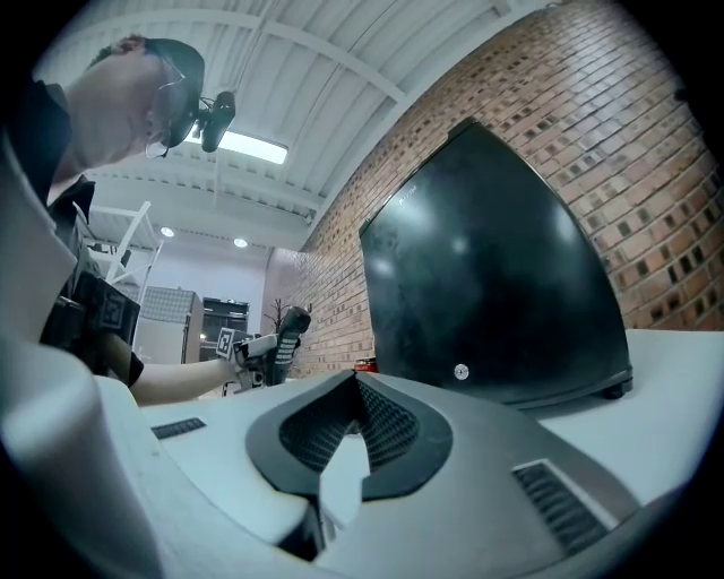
### From the camera, how far is the lifted handset located at (291, 330) (m)?
0.32 meters.

### Do you think the spot at (310, 230) or the spot at (404, 217) is closer to the camera?
The spot at (404, 217).

### Camera-to-spot at (256, 281) range (m)?
4.93 meters.

### dist the spot at (292, 153) to the lifted handset located at (291, 330) (m)?
2.03 meters.

### Depth estimate for the spot at (411, 339), please. Report lengths in m.
0.29 meters.

### Quick one: the spot at (236, 213) or the spot at (367, 153), which is farther out from the camera?
The spot at (236, 213).

### please estimate depth for the spot at (292, 153)
Report lengths in m.
1.49 meters.

